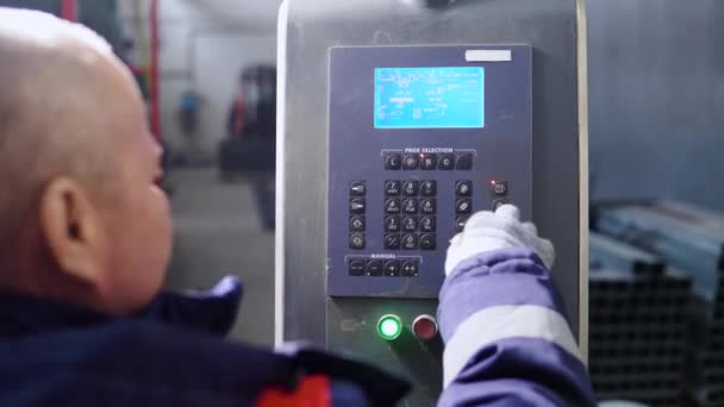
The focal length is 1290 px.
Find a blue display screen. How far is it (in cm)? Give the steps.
Pixel: (429, 98)
Edges: (375, 99), (484, 96)
Span in the image = √((484 - 375)² + (99 - 96)²) = 109 px
Real span ≈ 12.6 cm
Depth = focal length · real span / span in the image = 1290 · 12.6 / 109 = 149.1 cm
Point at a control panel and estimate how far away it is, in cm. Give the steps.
Pixel: (419, 160)
Edges: (353, 295), (476, 45)
Span in the image = √((476 - 353)² + (295 - 45)²) = 279 px
Real span ≈ 32.5 cm
Depth = focal length · real span / span in the image = 1290 · 32.5 / 279 = 150.3 cm
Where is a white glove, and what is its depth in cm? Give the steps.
Pixel: (497, 237)
Edges: (450, 240), (549, 240)
Span in the image = 549 - 450 = 99 px
Real span ≈ 10.9 cm
Depth = focal length · real span / span in the image = 1290 · 10.9 / 99 = 142.0 cm
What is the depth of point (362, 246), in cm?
150.3
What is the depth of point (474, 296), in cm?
132.2
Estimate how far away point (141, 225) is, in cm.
113.7
